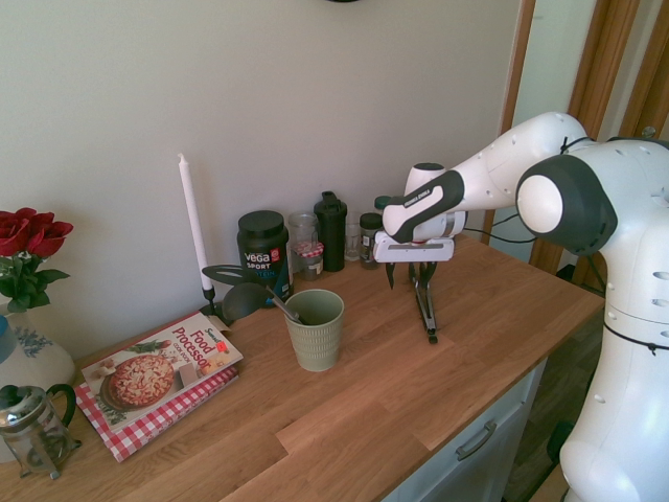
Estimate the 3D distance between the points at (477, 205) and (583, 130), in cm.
18.3
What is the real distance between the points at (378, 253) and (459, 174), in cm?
38.0
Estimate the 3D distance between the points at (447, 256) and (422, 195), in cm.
34.2
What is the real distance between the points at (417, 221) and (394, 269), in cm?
30.5
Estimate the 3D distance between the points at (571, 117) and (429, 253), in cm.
52.3
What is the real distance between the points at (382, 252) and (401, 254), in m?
0.051
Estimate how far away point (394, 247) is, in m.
1.013
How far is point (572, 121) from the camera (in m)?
0.538
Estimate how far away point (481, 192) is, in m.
0.652
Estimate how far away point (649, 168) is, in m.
0.456
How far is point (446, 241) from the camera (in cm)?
99.9
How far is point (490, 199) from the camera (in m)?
0.650
